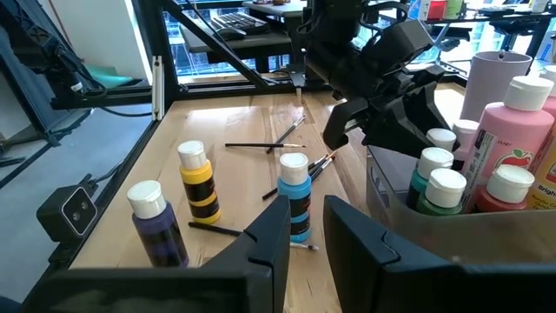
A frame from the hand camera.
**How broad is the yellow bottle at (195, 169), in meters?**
0.031 m

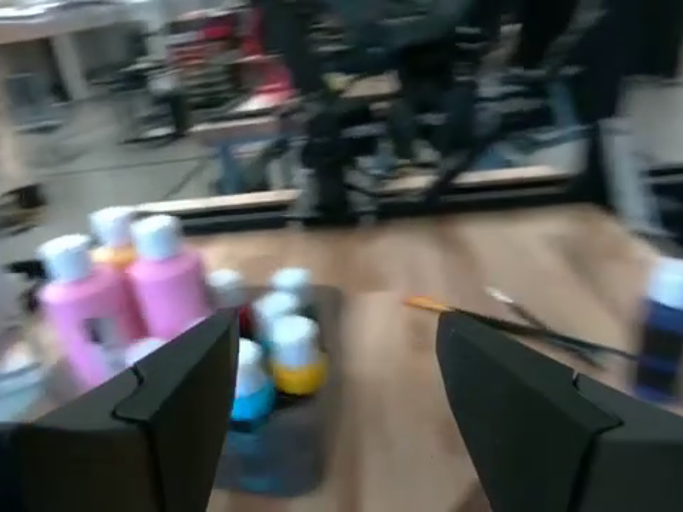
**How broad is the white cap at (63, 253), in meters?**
0.028 m

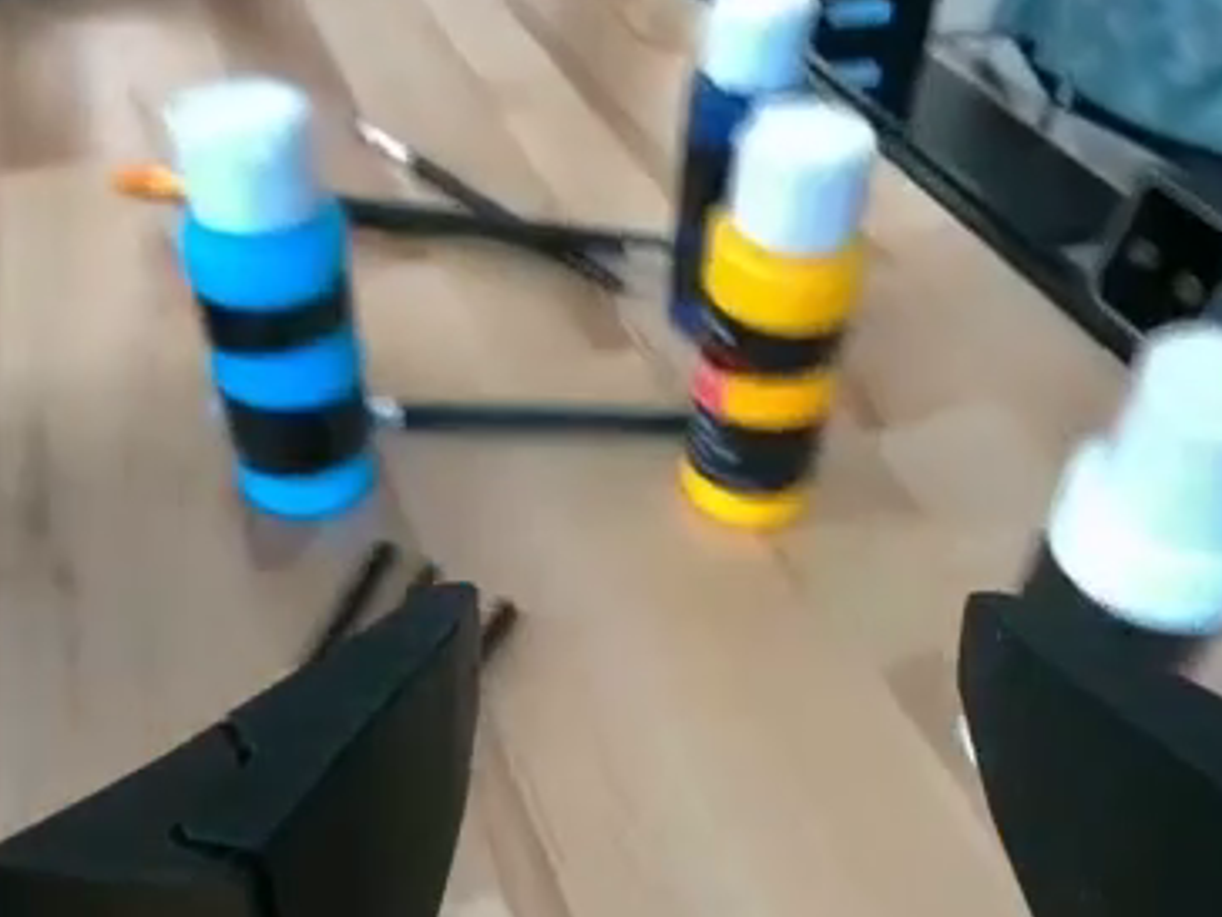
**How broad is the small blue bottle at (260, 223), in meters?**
0.030 m

